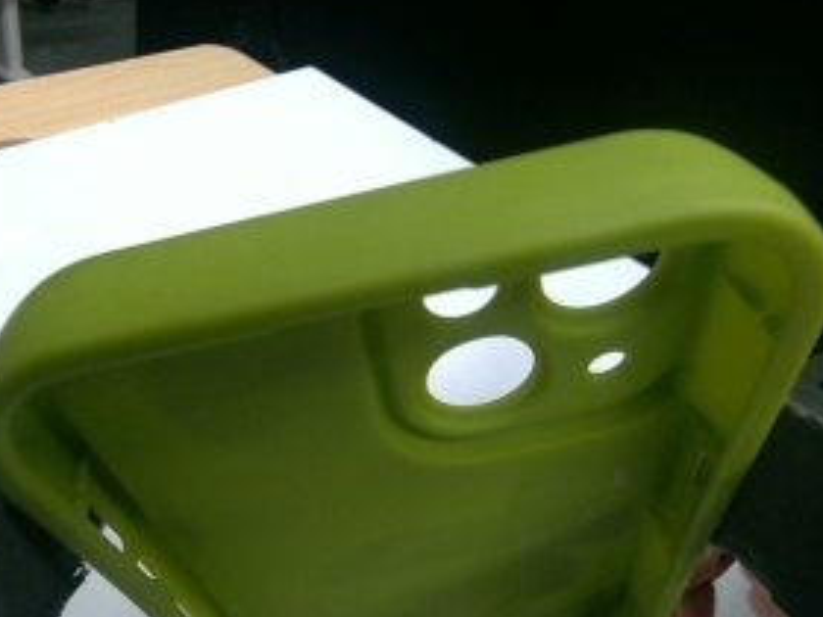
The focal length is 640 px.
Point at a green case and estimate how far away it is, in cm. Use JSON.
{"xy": [363, 533], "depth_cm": 8.9}
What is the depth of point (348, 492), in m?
0.083
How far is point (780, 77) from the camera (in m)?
0.606
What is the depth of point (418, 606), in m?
0.103
